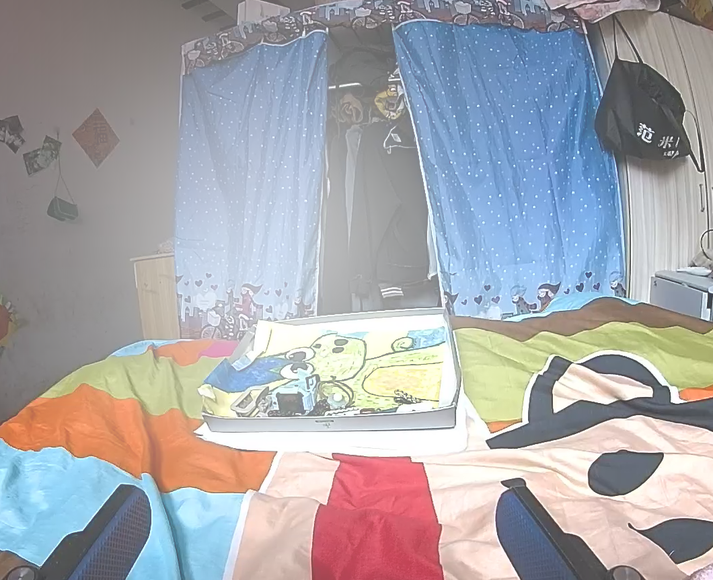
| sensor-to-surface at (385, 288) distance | 1.50 m |
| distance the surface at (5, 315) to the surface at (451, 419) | 2.25 m |
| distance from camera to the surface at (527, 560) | 0.08 m |
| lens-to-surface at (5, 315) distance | 1.60 m |
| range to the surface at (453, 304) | 1.33 m |
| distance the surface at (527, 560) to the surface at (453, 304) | 1.28 m |
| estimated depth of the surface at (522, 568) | 0.08 m |
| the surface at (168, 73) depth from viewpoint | 2.91 m |
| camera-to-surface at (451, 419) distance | 0.48 m |
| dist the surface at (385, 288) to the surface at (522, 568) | 1.43 m |
